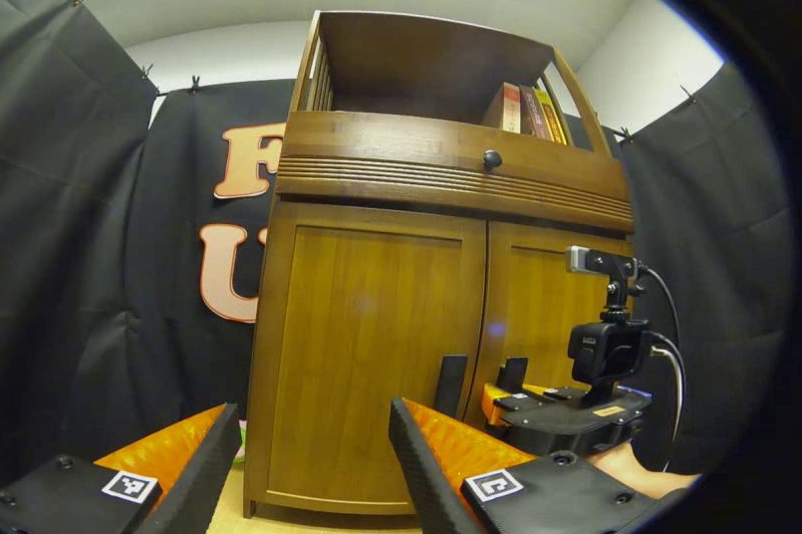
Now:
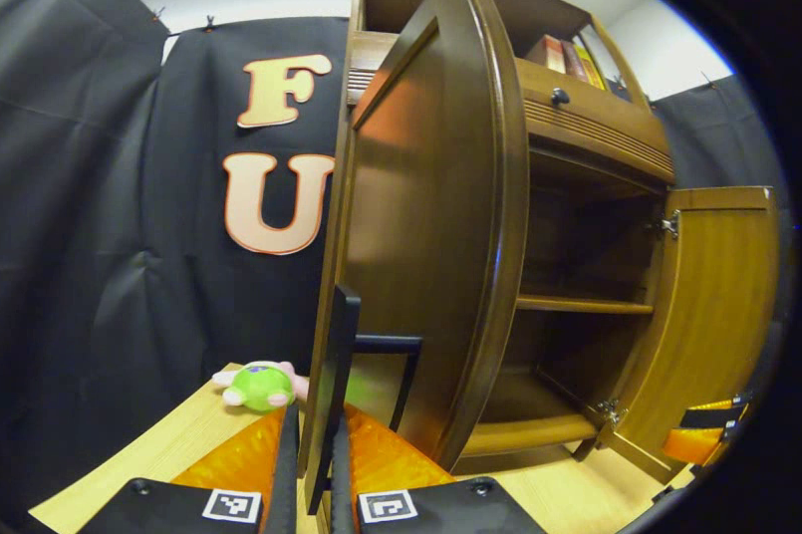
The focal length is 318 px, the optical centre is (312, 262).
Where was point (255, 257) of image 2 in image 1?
[226, 323]
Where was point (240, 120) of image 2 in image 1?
[216, 190]
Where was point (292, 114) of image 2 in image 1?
[263, 185]
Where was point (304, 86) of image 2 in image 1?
[275, 156]
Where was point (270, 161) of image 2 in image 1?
[241, 233]
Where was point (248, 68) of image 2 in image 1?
[226, 135]
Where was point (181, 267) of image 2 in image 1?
[160, 327]
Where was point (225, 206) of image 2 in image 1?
[201, 274]
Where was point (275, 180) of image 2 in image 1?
[245, 252]
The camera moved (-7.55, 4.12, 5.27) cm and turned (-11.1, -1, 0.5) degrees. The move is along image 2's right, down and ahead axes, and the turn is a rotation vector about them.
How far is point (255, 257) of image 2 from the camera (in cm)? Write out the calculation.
In image 1: (226, 323)
Lens distortion: too large to triangulate
Depth by eye ≈ 92.1 cm
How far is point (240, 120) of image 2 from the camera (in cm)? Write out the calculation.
In image 1: (216, 190)
Lens distortion: too large to triangulate
Depth by eye ≈ 85.9 cm
